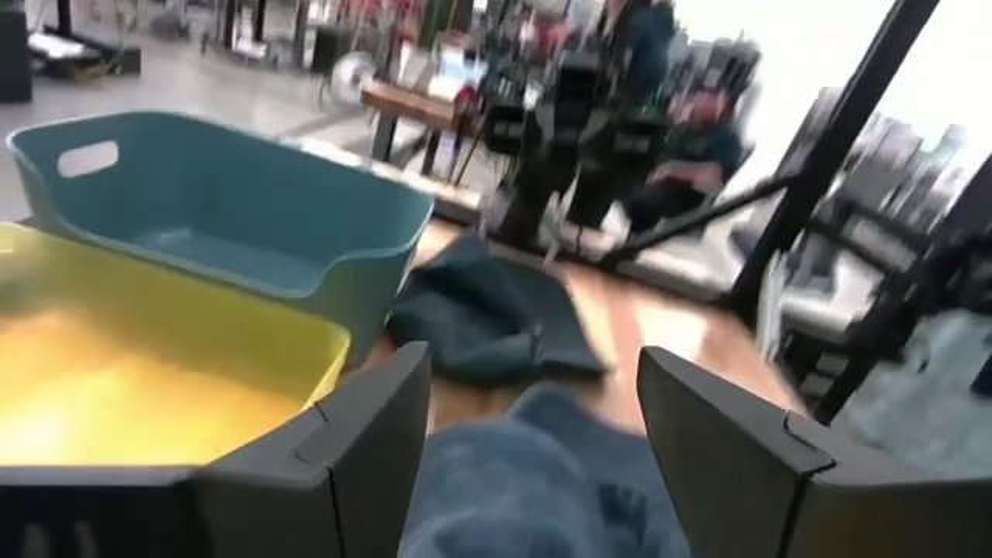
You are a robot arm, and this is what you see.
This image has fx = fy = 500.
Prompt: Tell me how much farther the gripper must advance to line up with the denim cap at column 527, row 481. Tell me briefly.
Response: 14.3 cm more.

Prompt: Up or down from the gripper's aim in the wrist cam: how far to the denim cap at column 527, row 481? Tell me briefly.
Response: Target offset 15.6 cm down.

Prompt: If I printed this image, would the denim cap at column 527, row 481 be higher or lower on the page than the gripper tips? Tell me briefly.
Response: In the image, the denim cap at column 527, row 481 appears lower than the gripper tips.

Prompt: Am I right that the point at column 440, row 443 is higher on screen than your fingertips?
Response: No.

